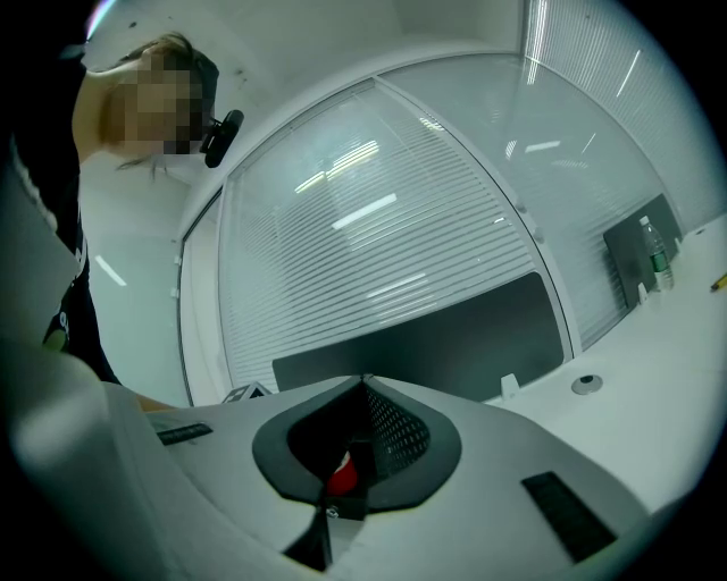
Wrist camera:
Prompt: Quick one: depth of pixel [510, 367]? Roughly is fine.
Response: 291 mm.

Prompt: dist pixel [510, 367] to pixel [385, 354]? Roughly is fine.
Response: 289 mm.

Prompt: Of pixel [257, 263] and pixel [428, 337], which is a longer way from the camera?
Response: Pixel [257, 263].

